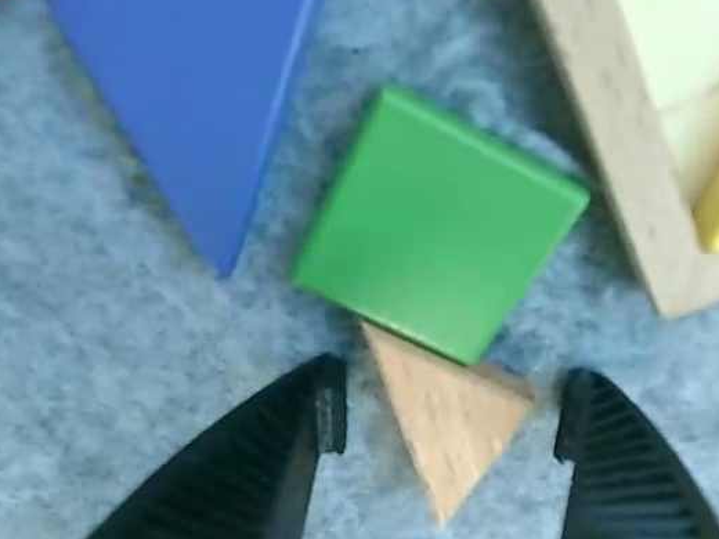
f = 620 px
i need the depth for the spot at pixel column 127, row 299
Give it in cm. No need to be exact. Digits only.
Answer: 11
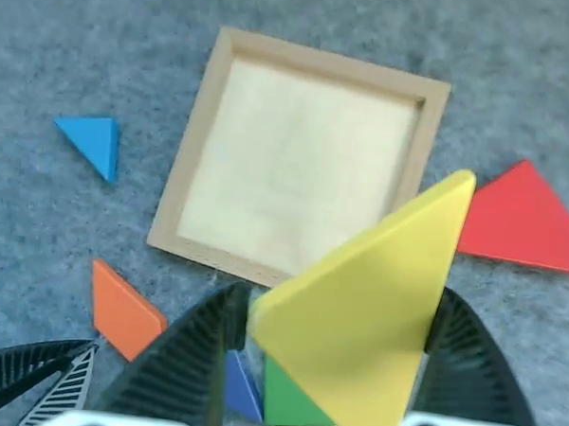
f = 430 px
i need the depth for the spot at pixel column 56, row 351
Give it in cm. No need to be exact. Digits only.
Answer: 20
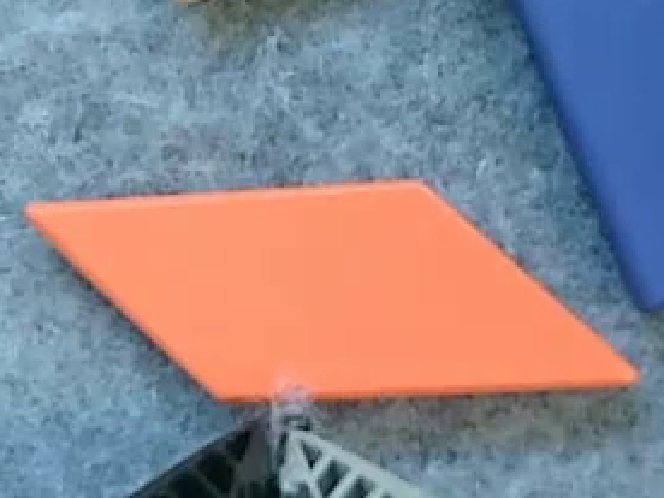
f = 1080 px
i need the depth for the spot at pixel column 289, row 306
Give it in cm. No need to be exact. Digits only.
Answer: 13
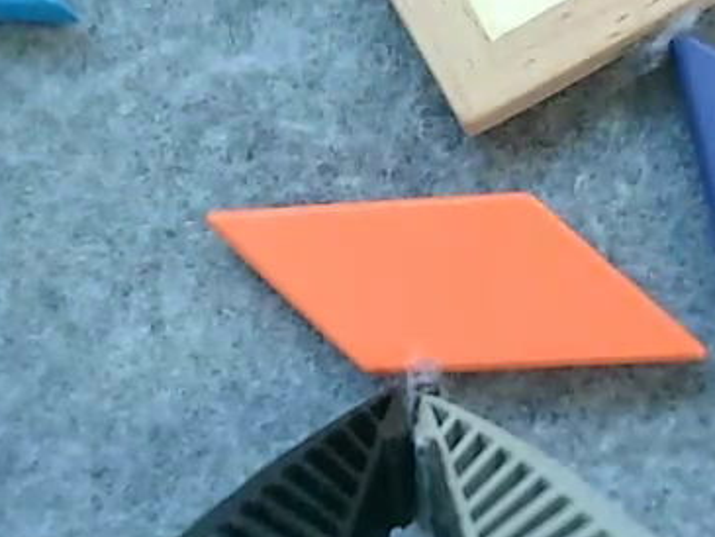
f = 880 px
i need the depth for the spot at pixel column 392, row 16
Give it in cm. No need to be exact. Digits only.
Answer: 14
